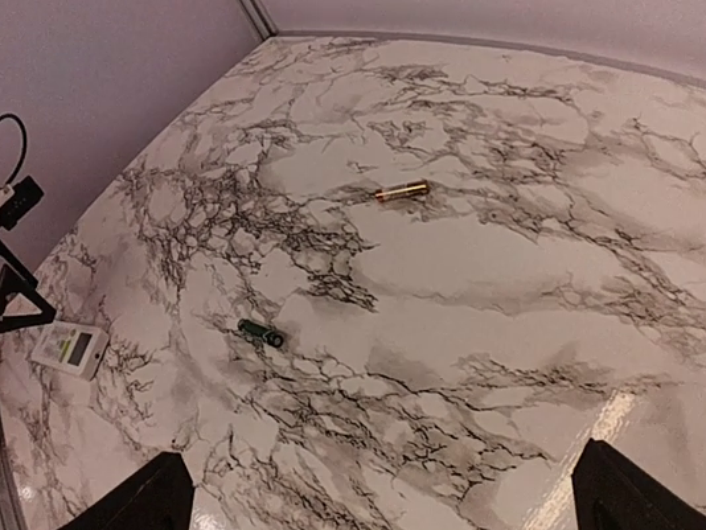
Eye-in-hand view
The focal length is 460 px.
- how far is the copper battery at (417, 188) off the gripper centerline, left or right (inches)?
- Probably 1.2 inches to the right.
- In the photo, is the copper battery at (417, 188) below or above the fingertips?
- In the photo, the copper battery at (417, 188) is above the fingertips.
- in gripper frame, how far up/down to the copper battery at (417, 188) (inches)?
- Move the gripper 1.1 inches down.
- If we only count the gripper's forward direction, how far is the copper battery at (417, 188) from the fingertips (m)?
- Approx. 0.284 metres.
